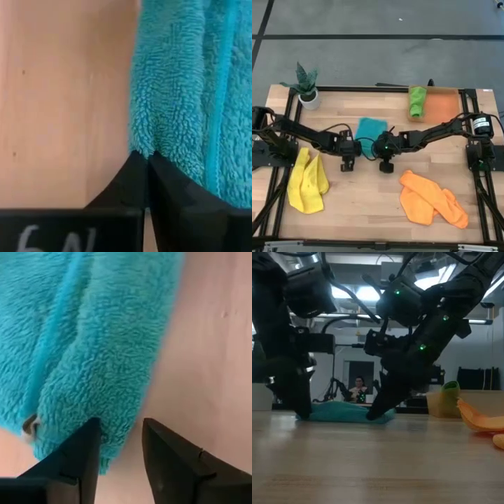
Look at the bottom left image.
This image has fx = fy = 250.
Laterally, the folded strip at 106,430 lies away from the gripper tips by 0.2in left.
